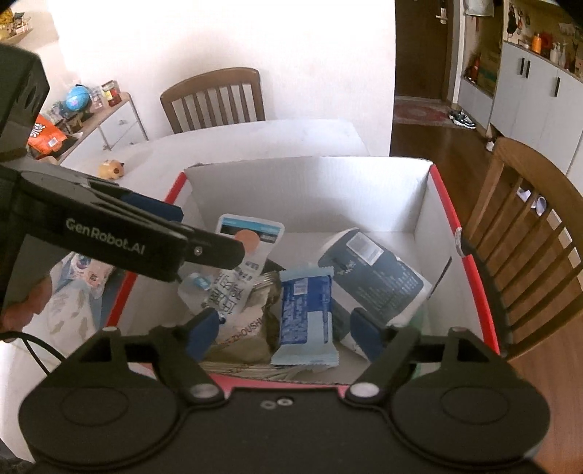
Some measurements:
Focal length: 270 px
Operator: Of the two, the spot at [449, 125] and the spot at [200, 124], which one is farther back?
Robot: spot at [449, 125]
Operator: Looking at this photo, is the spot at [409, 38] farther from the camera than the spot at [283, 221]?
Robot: yes
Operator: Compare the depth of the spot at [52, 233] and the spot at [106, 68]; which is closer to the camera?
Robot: spot at [52, 233]
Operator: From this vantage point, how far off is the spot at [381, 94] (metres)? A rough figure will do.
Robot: 1.06
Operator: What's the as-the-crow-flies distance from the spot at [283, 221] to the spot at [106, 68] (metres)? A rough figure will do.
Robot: 1.40
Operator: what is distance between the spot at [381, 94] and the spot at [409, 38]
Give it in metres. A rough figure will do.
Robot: 1.72
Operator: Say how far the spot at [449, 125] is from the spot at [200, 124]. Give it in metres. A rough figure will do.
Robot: 2.16
